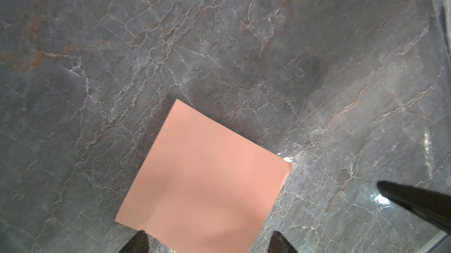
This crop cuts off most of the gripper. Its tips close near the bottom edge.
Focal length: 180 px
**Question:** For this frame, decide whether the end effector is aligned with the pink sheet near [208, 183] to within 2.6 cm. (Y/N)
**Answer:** Y

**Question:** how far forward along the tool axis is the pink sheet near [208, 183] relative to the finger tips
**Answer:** 1.0 in

